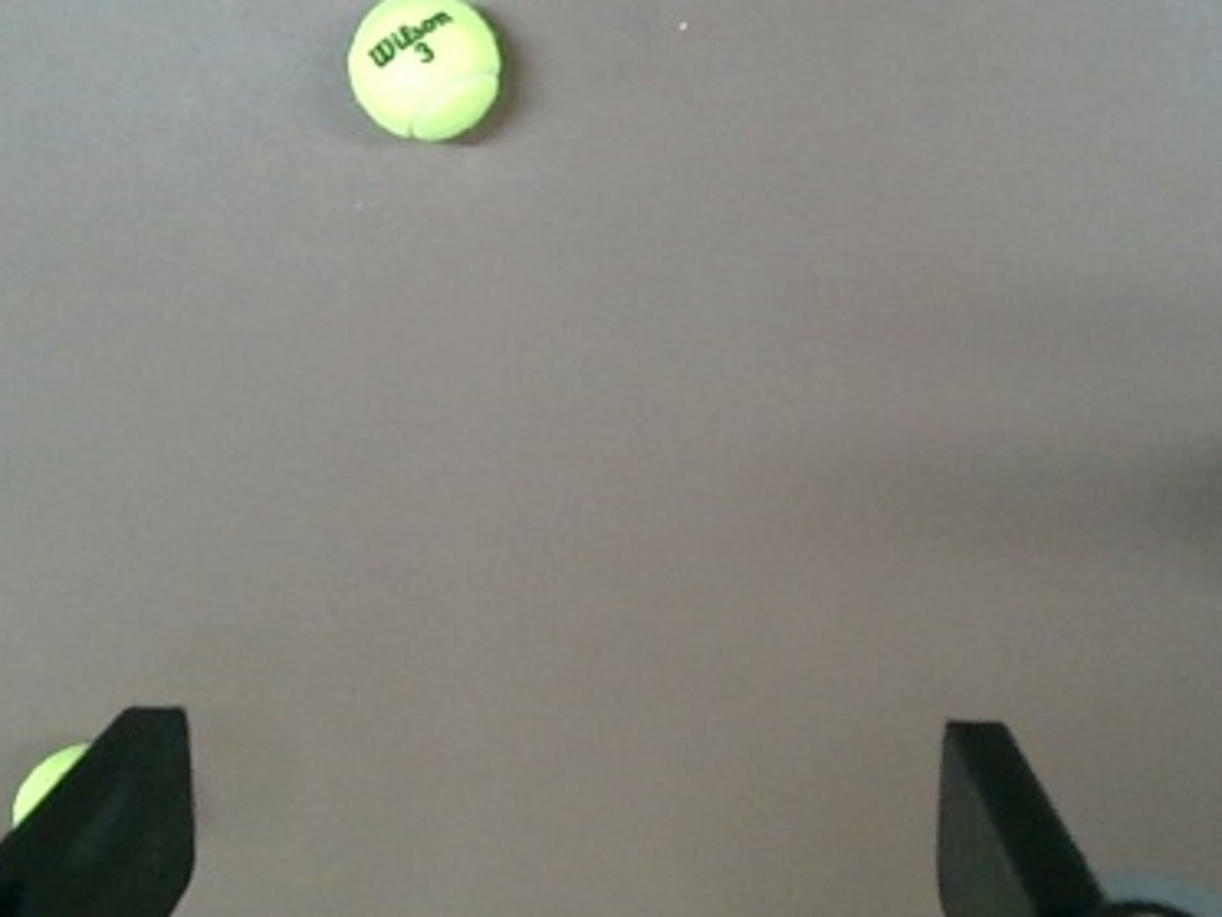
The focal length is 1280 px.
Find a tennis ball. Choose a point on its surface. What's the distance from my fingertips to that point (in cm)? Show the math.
Where the fingertips would meet: at (567, 791), depth ≈ 16.4 cm
Tennis ball: at (422, 64), depth ≈ 56.5 cm
Forward = object depth - fingertip depth = 56.5 - 16.4 = 40.1 cm
Right of the fingertips ≈ -9.0 cm
Down from the fingertips ≈ -17.1 cm
Distance = √(forward² + right² + down²) = √(40.1² + (-9.0)² + (-17.1)²) = 44.5 cm
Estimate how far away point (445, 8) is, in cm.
57.3
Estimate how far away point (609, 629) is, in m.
0.66
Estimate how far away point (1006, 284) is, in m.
0.63
